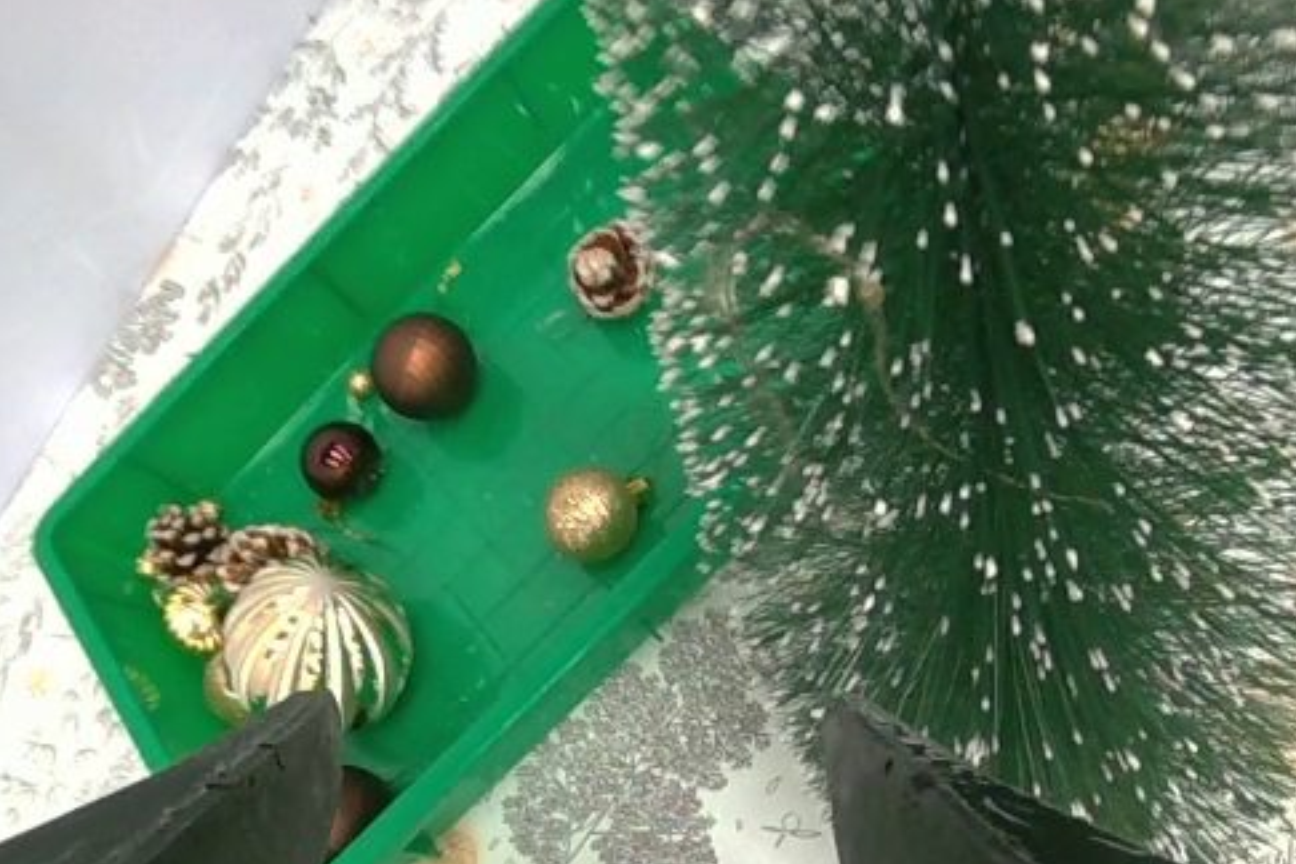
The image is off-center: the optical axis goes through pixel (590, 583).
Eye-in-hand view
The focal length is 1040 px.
What would the coordinates of the glittery gold ball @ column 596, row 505 be in the camera's reference frame (x right, y down, z forward), in centimetres?
(0.2, -3.0, 40.5)
